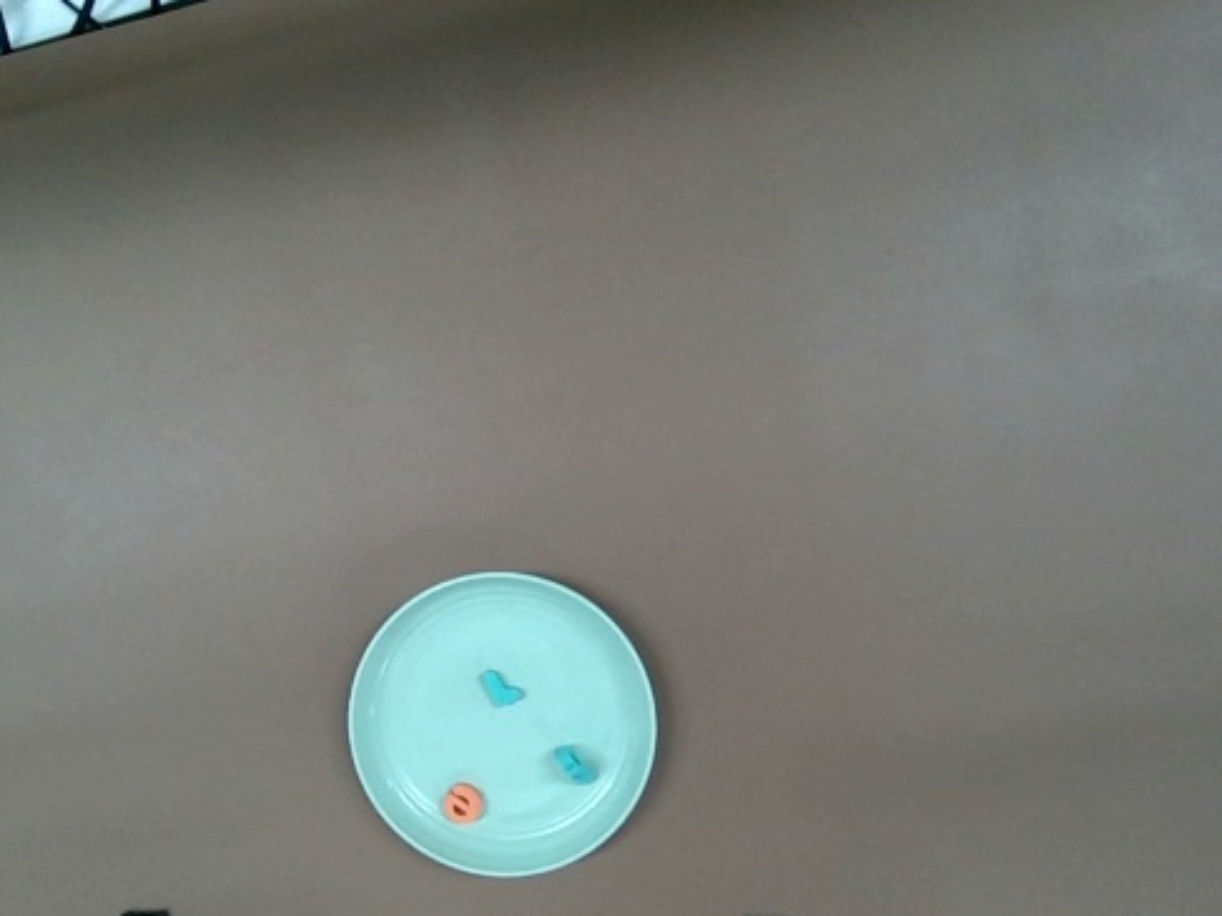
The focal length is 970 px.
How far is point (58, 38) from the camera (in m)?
0.627
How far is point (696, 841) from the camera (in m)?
0.640
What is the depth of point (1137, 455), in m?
0.588
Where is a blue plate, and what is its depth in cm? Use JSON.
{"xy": [505, 688], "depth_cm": 63.7}
